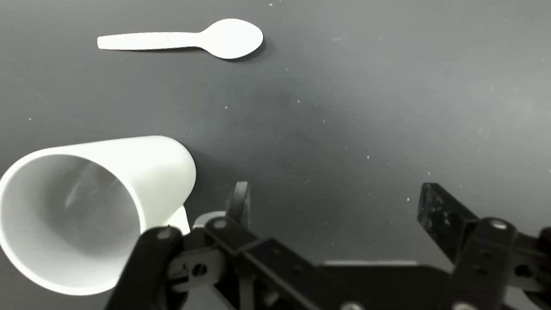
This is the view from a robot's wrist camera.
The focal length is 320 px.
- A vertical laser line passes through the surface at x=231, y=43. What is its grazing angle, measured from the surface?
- 89°
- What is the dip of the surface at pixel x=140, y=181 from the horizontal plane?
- 87°
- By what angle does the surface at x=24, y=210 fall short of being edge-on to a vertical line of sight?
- 4°
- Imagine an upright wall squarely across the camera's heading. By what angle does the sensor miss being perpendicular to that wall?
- 11°
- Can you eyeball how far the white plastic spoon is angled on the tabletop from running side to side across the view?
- 0°
